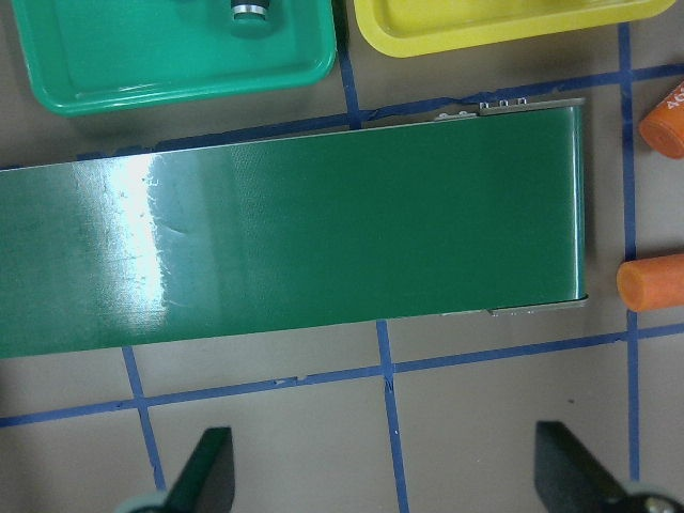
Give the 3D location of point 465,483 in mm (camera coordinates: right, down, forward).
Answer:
(125, 234, 512)

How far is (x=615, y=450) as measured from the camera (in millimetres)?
504

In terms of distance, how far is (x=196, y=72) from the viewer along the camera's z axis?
424 millimetres

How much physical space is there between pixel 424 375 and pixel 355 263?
0.534 ft

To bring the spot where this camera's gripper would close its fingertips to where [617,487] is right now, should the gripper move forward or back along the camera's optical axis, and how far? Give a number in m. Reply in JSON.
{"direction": "back", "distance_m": 0.049}

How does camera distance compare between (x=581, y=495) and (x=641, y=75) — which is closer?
(x=581, y=495)

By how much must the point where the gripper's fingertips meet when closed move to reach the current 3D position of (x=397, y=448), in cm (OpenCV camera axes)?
(4.2, 13.6, 34.3)

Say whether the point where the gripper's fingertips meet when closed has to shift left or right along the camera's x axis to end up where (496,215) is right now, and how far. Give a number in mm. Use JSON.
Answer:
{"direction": "right", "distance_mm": 105}

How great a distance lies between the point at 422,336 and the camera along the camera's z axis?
1.565ft

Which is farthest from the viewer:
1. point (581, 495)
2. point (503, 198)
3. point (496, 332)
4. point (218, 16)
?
point (496, 332)

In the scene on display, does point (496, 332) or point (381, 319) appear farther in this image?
point (496, 332)

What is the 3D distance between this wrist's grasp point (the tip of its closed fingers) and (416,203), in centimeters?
24.5

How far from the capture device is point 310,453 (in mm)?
504

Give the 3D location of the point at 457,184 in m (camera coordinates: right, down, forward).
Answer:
(0.086, -0.055, 0.378)

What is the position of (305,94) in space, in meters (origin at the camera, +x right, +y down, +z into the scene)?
(-0.034, -0.140, 0.429)

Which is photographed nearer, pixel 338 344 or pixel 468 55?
pixel 468 55

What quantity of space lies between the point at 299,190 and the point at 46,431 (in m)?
0.370

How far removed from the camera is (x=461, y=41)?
39.3 centimetres

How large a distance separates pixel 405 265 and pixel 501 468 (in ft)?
0.874

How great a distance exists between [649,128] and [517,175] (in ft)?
0.458

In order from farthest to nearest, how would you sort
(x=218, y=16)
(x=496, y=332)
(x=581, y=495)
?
(x=496, y=332)
(x=218, y=16)
(x=581, y=495)

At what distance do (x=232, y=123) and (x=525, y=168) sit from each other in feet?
0.810

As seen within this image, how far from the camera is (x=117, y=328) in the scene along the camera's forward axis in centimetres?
39.8

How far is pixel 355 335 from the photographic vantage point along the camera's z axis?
477 mm

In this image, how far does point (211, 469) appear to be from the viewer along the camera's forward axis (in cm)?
12.2

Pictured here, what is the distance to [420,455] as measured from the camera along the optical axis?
505 millimetres

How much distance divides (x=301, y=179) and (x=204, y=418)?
10.72 inches
